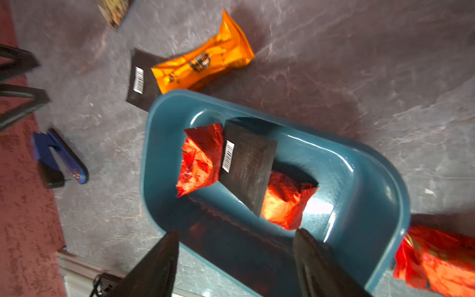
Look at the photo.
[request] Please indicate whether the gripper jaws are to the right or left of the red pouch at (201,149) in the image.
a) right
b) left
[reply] a)
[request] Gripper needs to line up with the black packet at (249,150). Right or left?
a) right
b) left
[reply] a)
